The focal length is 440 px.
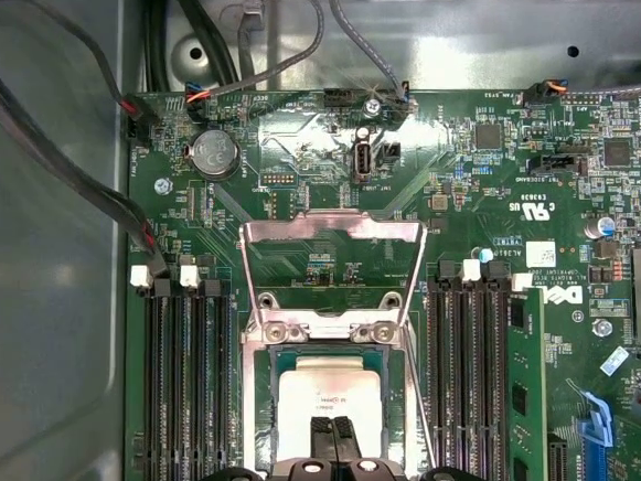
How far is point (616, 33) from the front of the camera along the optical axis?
0.215 meters

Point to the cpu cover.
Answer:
[331, 226]

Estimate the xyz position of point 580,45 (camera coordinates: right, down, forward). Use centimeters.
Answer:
(12.7, -9.5, 21.5)

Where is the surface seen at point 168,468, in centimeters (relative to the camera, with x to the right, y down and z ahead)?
(-6.6, 9.9, 18.5)

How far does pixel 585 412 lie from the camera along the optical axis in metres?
0.189

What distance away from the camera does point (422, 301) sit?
190mm

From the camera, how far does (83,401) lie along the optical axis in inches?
6.32

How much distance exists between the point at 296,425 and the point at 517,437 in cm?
9.0

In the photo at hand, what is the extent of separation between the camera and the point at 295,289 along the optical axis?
19.2 centimetres

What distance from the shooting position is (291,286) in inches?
7.57

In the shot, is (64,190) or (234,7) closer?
(64,190)

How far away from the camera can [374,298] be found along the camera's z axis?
0.192 metres

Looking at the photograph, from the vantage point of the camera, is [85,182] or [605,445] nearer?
[85,182]

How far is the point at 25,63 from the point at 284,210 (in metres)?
0.105

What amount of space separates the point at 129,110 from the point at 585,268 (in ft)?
0.675

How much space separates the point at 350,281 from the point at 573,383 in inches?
4.22

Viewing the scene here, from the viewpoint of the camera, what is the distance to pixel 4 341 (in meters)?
0.120

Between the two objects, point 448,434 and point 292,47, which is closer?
point 448,434
